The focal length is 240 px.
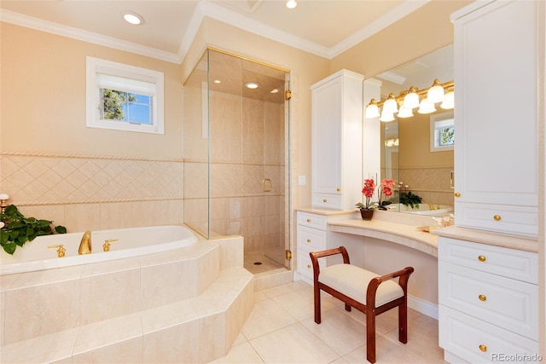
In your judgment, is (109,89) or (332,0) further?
(109,89)

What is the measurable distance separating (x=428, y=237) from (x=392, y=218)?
633 mm

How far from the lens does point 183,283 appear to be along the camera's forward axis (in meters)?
1.77

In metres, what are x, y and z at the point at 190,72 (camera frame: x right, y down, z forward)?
(-0.97, -1.29, 2.79)

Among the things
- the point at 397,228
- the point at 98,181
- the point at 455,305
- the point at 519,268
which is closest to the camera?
the point at 519,268

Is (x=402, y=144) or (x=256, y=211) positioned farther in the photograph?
(x=256, y=211)

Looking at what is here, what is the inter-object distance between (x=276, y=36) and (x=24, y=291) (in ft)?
9.82

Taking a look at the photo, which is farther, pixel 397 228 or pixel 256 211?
pixel 256 211

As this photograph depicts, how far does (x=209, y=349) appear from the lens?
60.9 inches

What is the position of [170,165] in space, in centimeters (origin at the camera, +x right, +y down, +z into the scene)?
(-131, -21, 304)

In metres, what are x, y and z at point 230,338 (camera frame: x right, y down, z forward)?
(-0.30, 1.11, 1.68)

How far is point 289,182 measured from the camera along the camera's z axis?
281cm

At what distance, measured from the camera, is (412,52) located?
2215 mm

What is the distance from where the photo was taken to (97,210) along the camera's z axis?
2.62 metres

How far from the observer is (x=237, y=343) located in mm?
1706

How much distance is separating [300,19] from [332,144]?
133 centimetres

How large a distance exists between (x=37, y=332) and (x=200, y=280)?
0.93 m

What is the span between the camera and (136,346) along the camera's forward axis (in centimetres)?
137

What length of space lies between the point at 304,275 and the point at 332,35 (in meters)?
2.77

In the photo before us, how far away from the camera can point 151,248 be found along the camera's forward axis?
1.89 m

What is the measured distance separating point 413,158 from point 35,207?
3.70 metres

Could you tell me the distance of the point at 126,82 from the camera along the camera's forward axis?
113 inches

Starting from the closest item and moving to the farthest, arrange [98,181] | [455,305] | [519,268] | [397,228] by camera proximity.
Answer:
[519,268] → [455,305] → [397,228] → [98,181]
